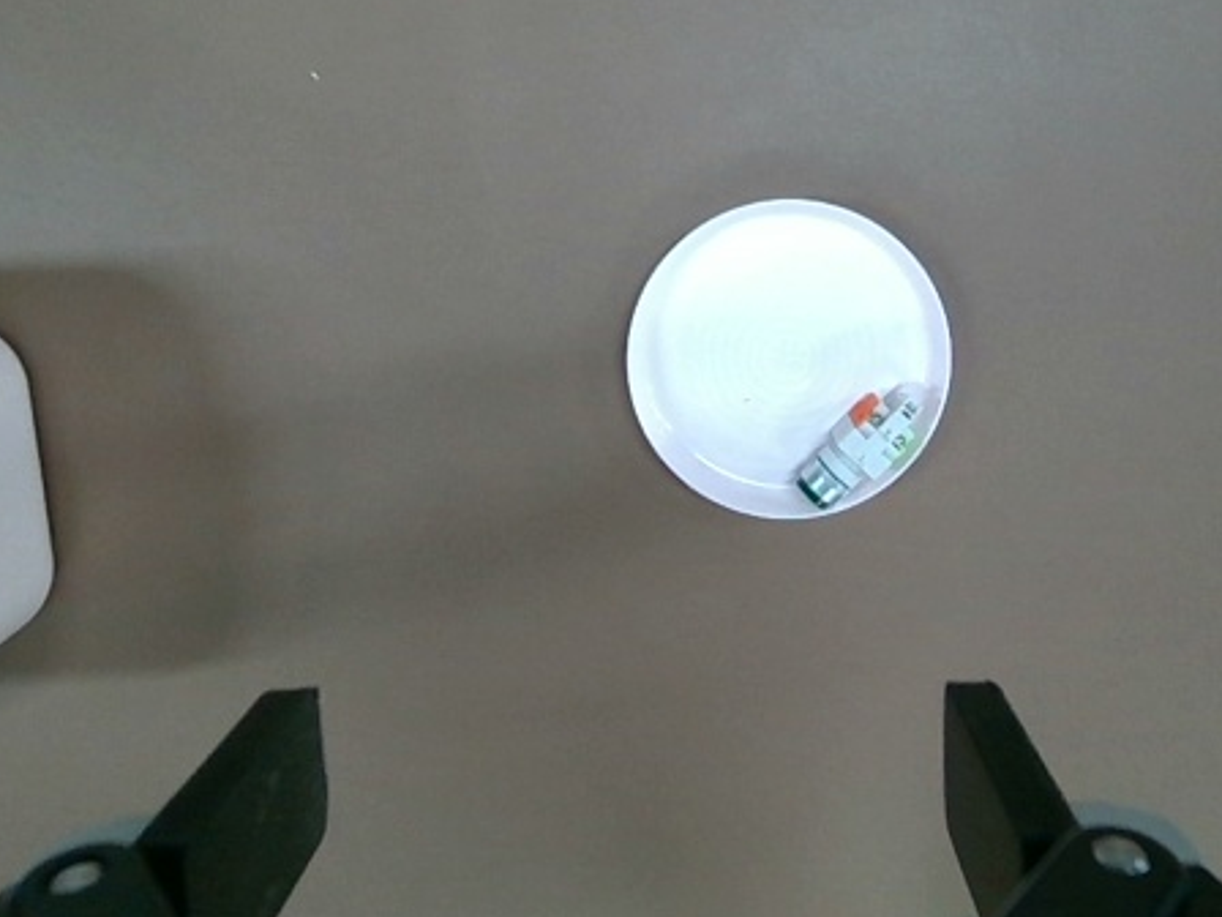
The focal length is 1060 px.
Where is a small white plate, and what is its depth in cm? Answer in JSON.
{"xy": [786, 309], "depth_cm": 61.2}
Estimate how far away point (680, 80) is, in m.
0.598
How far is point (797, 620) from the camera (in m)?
0.637
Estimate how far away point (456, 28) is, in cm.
59.7
